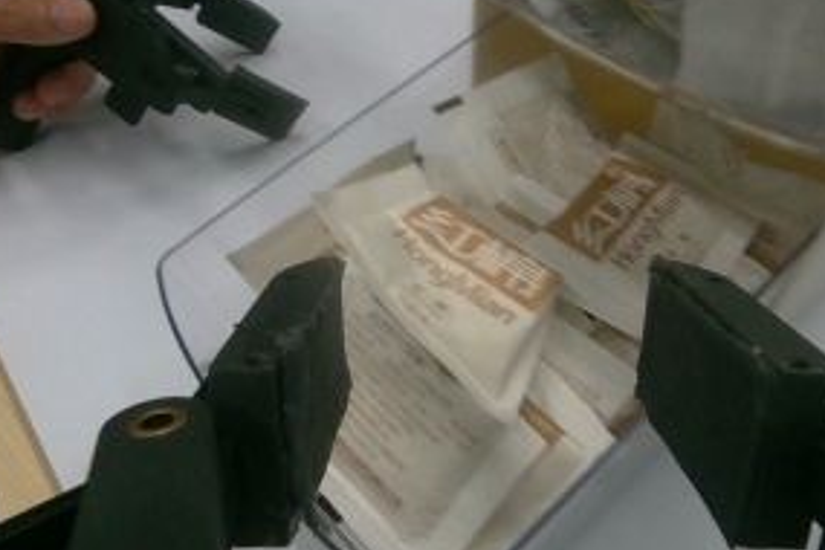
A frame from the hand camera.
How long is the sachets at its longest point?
62 mm

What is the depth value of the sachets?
157 mm

